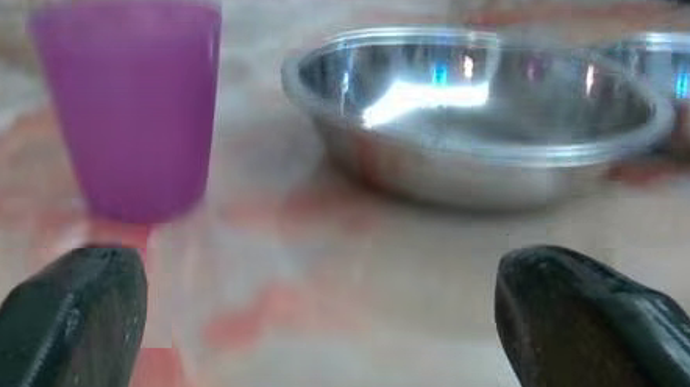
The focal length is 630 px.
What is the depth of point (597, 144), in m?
0.242
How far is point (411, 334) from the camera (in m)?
0.214
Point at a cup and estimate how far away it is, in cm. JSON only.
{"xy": [128, 100], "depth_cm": 23.5}
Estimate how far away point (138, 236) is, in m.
0.264
